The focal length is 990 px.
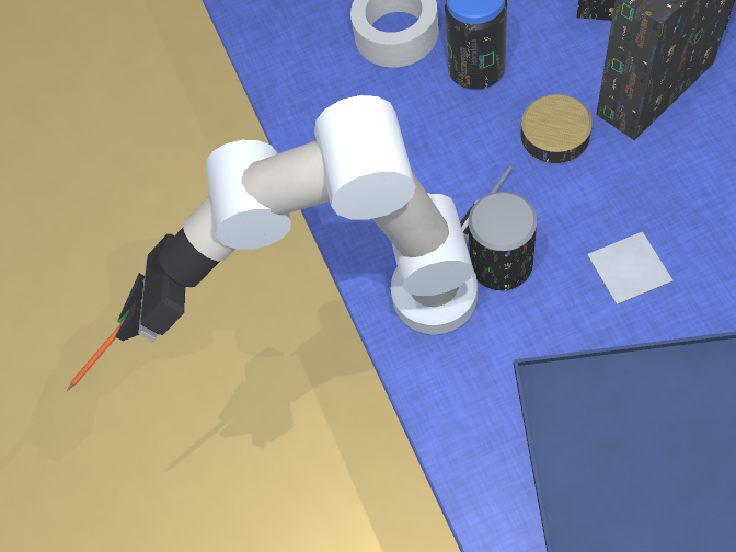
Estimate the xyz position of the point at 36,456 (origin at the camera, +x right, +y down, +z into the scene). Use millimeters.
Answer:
(-630, 343, 1856)

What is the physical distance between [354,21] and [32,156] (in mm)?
1125

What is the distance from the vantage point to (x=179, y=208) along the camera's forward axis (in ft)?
6.780

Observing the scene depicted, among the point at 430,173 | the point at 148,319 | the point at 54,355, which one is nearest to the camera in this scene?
the point at 148,319

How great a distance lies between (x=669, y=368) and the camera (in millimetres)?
1106

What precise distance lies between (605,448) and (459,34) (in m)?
0.517

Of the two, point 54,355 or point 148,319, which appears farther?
point 54,355

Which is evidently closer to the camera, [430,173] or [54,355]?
[430,173]

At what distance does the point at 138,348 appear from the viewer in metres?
1.932

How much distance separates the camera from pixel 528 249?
3.605 ft

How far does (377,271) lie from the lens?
1201 millimetres

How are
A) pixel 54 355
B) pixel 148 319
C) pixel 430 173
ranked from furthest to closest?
pixel 54 355
pixel 430 173
pixel 148 319

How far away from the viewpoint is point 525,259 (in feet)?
3.653

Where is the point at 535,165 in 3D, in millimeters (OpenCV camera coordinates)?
(207, -137, 1242)

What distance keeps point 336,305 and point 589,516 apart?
951mm

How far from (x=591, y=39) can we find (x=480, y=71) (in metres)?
0.170

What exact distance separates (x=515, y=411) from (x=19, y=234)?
53.25 inches

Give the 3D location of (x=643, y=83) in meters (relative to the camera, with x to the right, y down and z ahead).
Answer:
(0.314, -0.219, 1.145)

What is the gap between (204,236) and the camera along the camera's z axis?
99.1 cm

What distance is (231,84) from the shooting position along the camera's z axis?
219.5 centimetres

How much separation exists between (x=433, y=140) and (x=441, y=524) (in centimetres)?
75.2

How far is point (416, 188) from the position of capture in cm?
93.5
